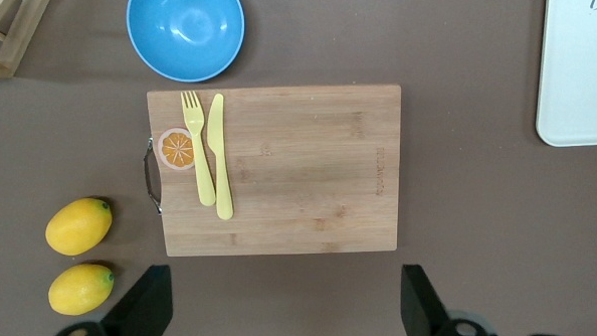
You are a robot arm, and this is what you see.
**Question:** How much reach is still needed along the approach axis to get level with the orange near (x=175, y=141)? Round it.
**Answer:** 14 in

**Question:** The orange near (x=175, y=141) is on the left or the right of the end effector?
**Answer:** left

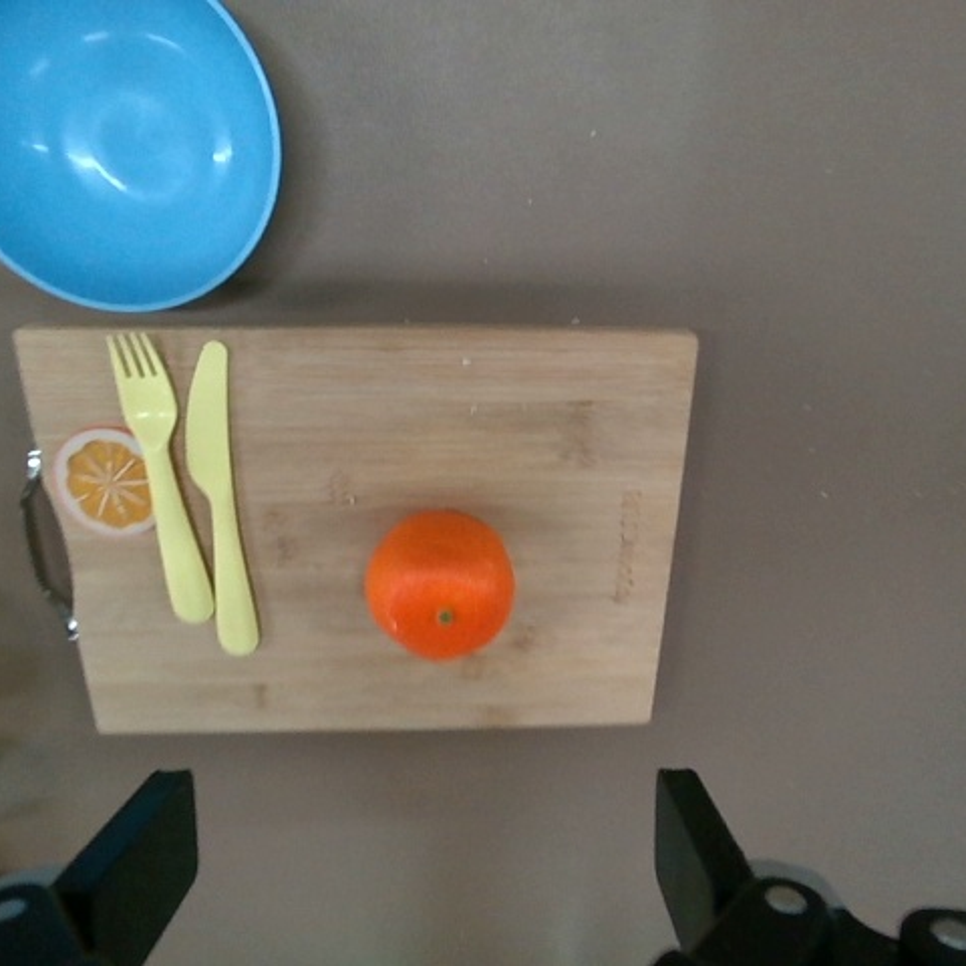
**Question:** How much reach is still needed along the approach axis to get level with the orange near (x=441, y=578)? Round it.
**Answer:** 8 in

**Question:** The plate near (x=101, y=131) is on the left or the right of the end effector?
**Answer:** left

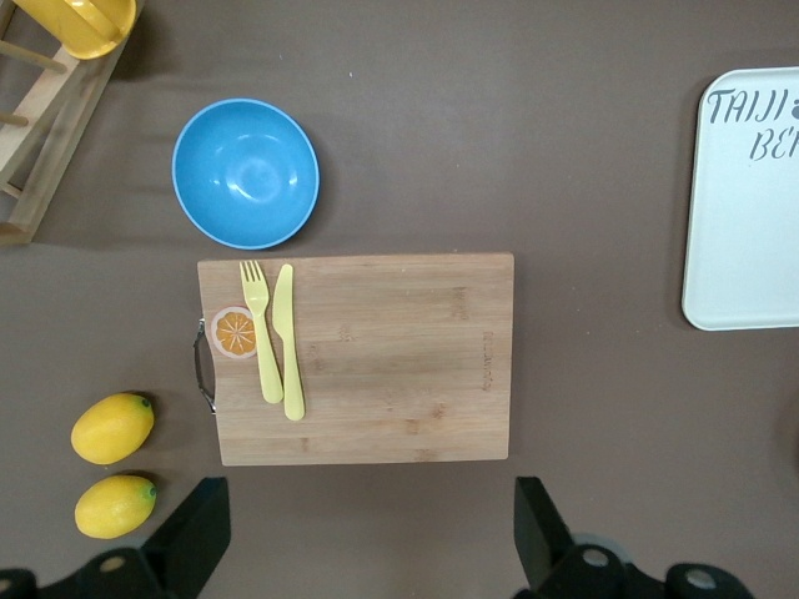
**Question:** How much reach is still needed along the approach axis to get level with the orange near (x=231, y=327)? Round it.
**Answer:** 14 in

**Question:** The plate near (x=245, y=167) is on the left or the right of the end effector?
**Answer:** left

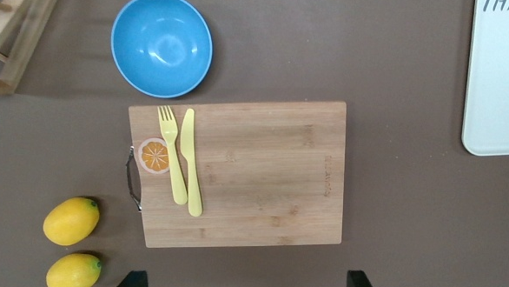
**Question:** How much reach is still needed along the approach axis to get level with the orange near (x=154, y=153)? Round it.
**Answer:** 14 in

**Question:** The orange near (x=154, y=153) is on the left or the right of the end effector?
**Answer:** left

